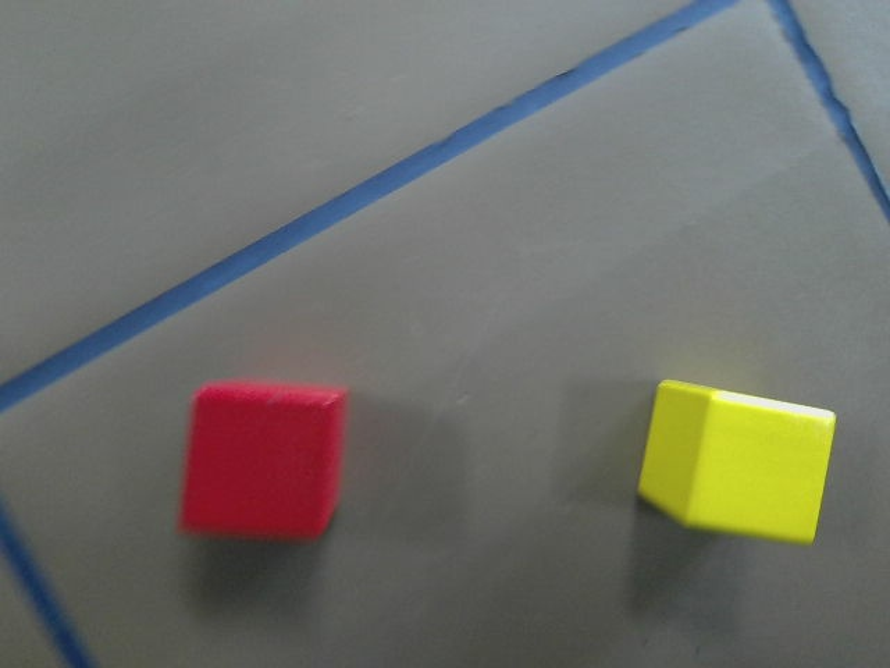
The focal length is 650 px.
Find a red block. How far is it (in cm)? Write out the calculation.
Pixel: (267, 439)
Opposite edges: (257, 536), (269, 383)
Size in pixels = sqrt((269 - 257)^2 + (536 - 383)^2) = 153 px
True size ≈ 5.3 cm
Distance = focal length * true size / size in pixels = 650 * 5.3 / 153 = 22.5 cm
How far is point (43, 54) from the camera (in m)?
0.269
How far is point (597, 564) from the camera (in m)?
0.280
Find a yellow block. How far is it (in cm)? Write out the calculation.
Pixel: (737, 462)
Opposite edges: (723, 528), (748, 396)
Size in pixels = sqrt((748 - 723)^2 + (528 - 396)^2) = 134 px
True size ≈ 4.9 cm
Distance = focal length * true size / size in pixels = 650 * 4.9 / 134 = 23.8 cm
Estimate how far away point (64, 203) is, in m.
0.268
